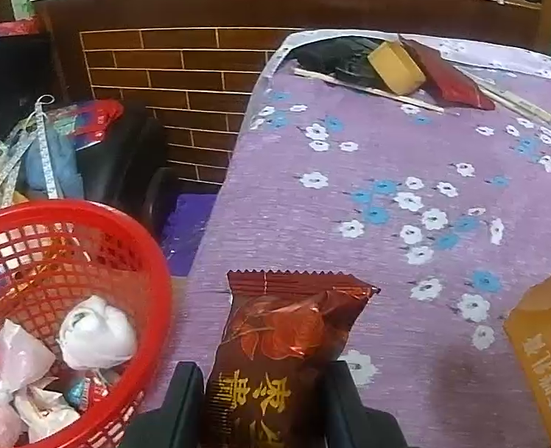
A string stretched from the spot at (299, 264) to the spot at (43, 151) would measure 79 centimetres.
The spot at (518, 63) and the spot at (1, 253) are 78 centimetres apart.
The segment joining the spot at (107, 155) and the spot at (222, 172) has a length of 34 centimetres.
